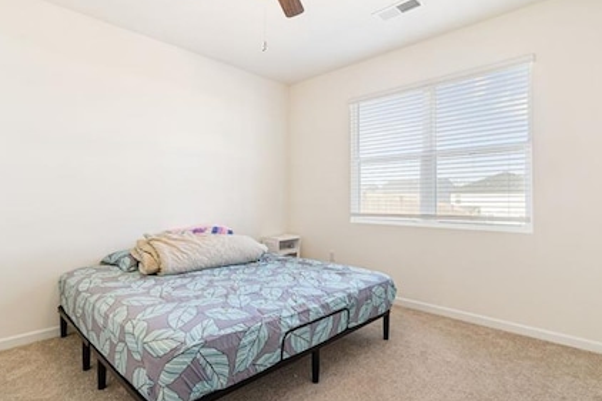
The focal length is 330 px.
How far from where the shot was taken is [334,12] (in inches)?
105

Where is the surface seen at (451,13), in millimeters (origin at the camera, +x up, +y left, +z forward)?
(1515, -1212, 2698)

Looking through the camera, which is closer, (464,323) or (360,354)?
(360,354)

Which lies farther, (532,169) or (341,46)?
(341,46)

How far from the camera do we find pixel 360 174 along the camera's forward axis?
3.73m

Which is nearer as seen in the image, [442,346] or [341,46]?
[442,346]

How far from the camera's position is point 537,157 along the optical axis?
2588 mm

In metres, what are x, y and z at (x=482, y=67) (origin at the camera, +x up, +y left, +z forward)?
(1.12, -1.53, 2.82)

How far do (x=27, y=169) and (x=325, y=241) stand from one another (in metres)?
2.92

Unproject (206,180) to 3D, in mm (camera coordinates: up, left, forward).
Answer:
(216, 1022, 3496)

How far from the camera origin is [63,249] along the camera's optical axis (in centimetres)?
255

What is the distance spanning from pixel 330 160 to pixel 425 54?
4.80 ft

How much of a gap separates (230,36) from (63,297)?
2553 millimetres

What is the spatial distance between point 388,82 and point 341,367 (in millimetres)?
2701

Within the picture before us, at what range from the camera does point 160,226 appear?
3.12 m

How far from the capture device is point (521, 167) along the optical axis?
2682mm

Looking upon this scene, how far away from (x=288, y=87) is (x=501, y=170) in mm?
2733

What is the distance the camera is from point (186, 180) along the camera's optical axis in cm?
333

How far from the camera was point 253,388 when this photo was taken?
73.8 inches

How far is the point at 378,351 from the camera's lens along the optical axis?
2348mm

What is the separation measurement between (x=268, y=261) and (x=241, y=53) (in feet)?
7.04
